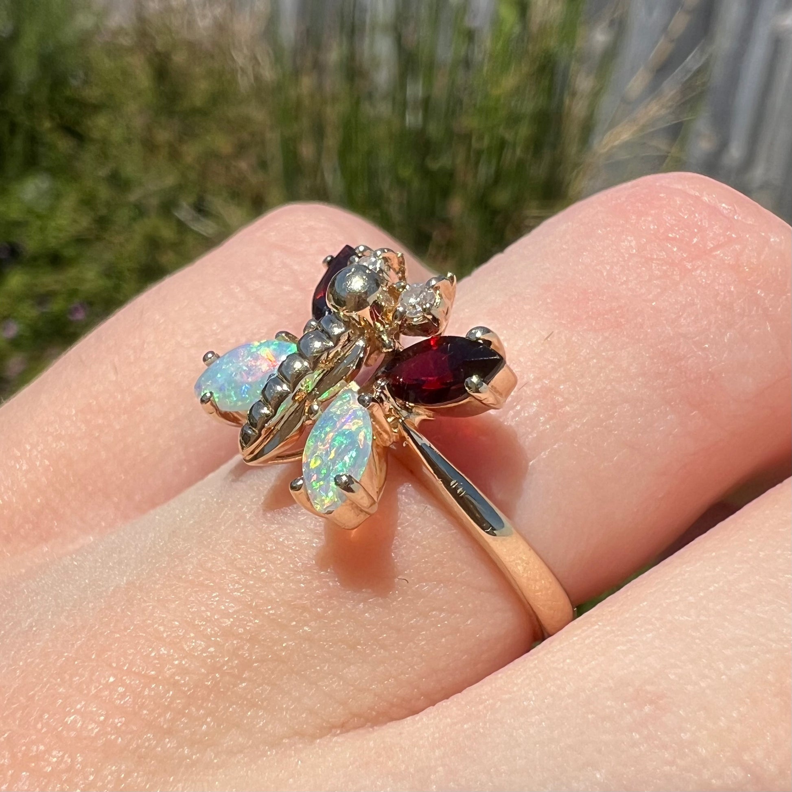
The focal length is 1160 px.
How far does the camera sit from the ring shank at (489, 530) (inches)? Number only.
2.2

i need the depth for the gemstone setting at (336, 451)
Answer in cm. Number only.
5.4

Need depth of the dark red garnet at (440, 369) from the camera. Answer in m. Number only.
0.054

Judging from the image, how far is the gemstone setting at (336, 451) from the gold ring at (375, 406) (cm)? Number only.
0.3

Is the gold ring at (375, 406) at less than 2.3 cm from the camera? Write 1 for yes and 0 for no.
0

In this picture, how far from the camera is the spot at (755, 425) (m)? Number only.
0.061

